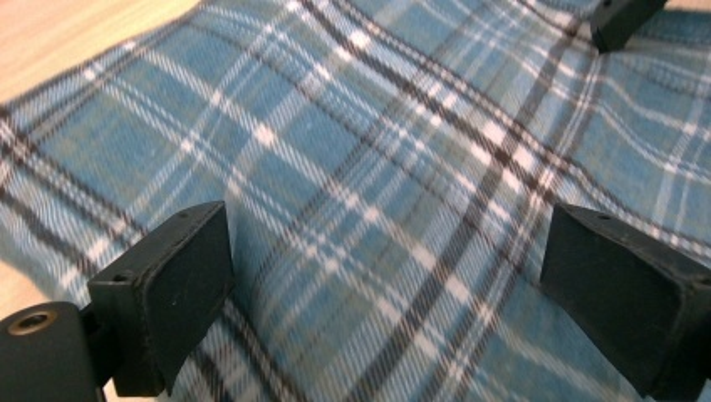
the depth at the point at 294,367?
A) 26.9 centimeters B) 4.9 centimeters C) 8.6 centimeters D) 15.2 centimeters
C
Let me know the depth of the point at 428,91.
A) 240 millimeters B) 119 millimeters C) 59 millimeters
B
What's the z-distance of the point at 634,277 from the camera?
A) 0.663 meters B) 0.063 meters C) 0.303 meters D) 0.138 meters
B
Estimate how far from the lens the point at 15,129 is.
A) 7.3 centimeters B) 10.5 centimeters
B
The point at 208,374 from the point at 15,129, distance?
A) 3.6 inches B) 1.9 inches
A
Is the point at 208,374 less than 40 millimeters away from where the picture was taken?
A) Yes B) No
B
